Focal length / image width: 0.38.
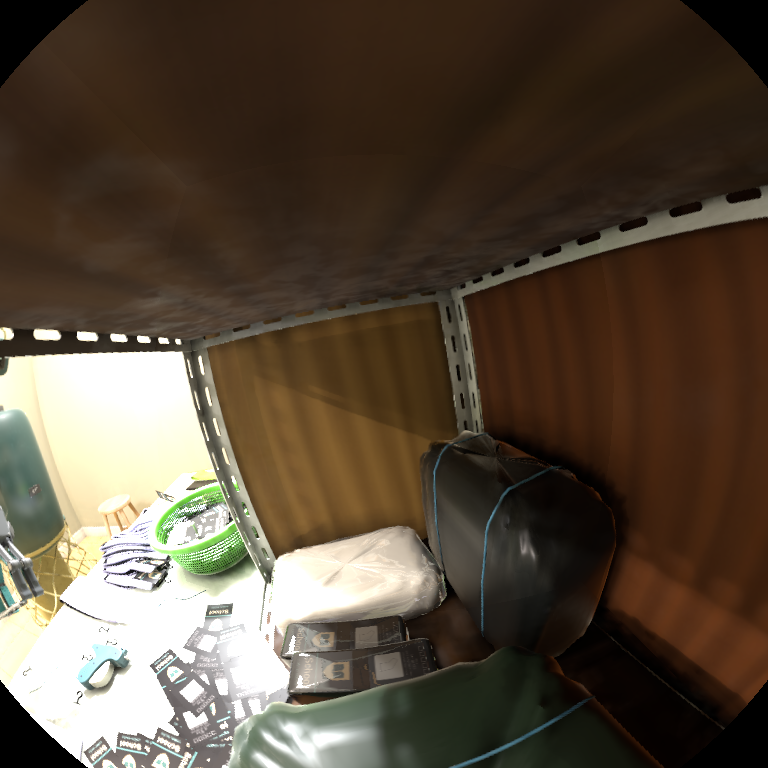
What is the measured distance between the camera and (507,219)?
0.146 meters

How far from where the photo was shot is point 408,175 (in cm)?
9.0

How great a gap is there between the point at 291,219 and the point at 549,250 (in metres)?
0.242

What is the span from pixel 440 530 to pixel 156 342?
1.380 feet

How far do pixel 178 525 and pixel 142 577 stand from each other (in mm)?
154

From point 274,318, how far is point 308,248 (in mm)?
256

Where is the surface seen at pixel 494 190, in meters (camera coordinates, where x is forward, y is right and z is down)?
(0.107, 0.051, -0.089)

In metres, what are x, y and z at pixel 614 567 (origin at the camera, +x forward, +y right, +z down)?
(0.193, 0.240, 0.191)

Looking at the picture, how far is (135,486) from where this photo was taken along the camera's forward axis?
160.1cm

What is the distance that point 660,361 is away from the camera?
0.146 m

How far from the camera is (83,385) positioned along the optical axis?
142.0cm

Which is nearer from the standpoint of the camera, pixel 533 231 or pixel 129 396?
pixel 533 231

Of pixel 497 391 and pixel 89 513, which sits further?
pixel 89 513

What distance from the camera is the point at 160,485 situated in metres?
1.658

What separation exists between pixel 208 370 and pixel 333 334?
19.6cm

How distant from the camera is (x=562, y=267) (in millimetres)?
223

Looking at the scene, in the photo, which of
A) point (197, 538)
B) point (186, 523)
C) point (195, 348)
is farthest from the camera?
point (186, 523)

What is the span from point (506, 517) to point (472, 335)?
0.928 ft

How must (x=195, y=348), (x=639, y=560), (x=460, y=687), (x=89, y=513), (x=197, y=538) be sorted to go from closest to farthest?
(x=460, y=687)
(x=639, y=560)
(x=195, y=348)
(x=197, y=538)
(x=89, y=513)

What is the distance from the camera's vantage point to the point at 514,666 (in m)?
0.107

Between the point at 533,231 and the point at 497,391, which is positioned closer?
the point at 533,231

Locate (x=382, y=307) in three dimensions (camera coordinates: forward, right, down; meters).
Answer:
(0.417, -0.002, -0.112)

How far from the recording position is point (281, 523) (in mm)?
443
